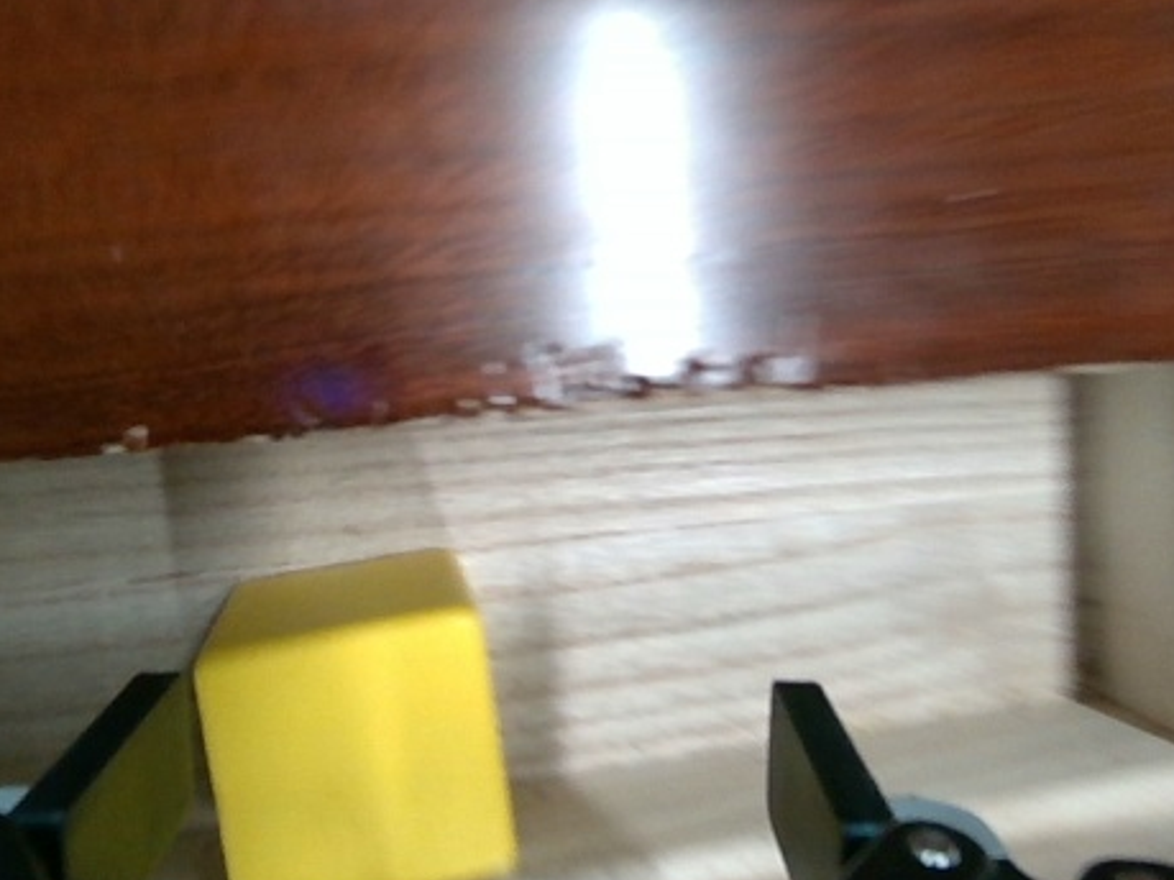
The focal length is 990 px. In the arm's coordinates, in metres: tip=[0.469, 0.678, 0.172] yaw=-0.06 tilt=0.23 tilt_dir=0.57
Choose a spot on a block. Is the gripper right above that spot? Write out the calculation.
Block: at (356, 740)
Where the gripper would land: (479, 680)
Offset right in the image ≈ -0.021 m
Offset up in the image ≈ -0.009 m
Image right, in the arm's axes = (cos(yaw), sin(yaw)) = (cos(-0.06), sin(-0.06)) = (0.998, -0.060)
Image up, in the arm's axes = (-sin(yaw), cos(yaw)) = (0.060, 0.998)
Move = offset right × image right + offset up × image up = -0.021 × (0.998, -0.060) + (-0.009) × (0.060, 0.998) = (-0.021, -0.008) m
New position = tip + move = (0.469, 0.678) + (-0.021, -0.008) = (0.448, 0.670) m
Length of the move = √((-0.021)² + (-0.008)²) = 0.022 m
Lined up (within 0.02 m)? 0.022 ≥ 0.02, so no
